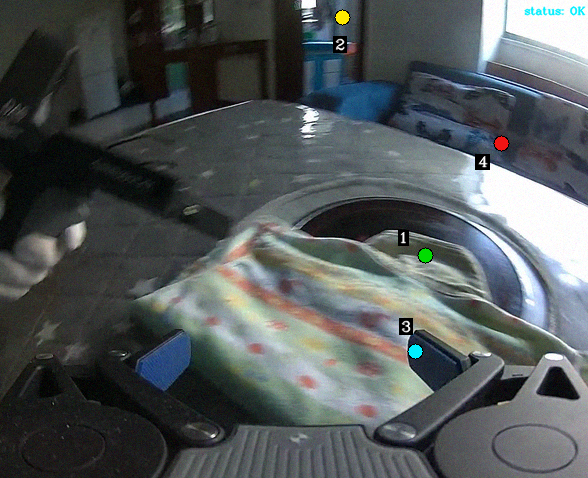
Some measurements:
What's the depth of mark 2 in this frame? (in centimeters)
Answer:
350
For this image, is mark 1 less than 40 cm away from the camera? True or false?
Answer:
True.
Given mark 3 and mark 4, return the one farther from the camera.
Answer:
mark 4
